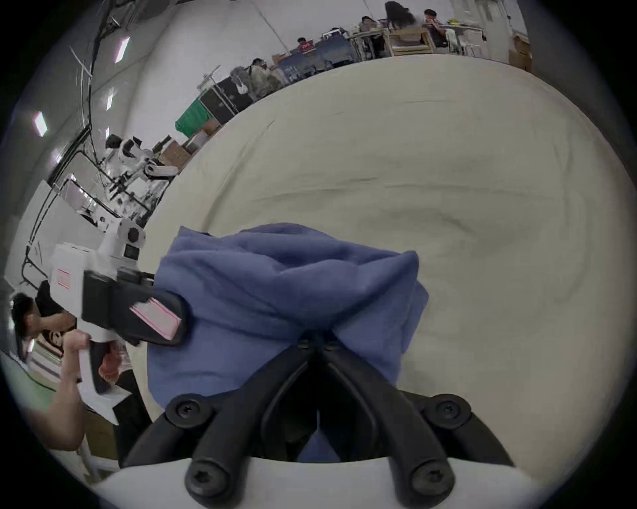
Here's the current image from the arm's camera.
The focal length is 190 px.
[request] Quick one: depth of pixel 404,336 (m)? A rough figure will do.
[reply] Its depth is about 0.11 meters.
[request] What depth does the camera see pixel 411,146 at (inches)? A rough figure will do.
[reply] 7 inches or so.
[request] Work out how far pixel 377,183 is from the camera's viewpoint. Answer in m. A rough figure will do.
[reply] That's 0.17 meters.
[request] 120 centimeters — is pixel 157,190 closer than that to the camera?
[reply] No.
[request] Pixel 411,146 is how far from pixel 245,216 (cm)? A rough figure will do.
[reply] Best guess: 23 centimeters.
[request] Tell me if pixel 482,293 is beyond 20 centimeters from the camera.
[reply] No.
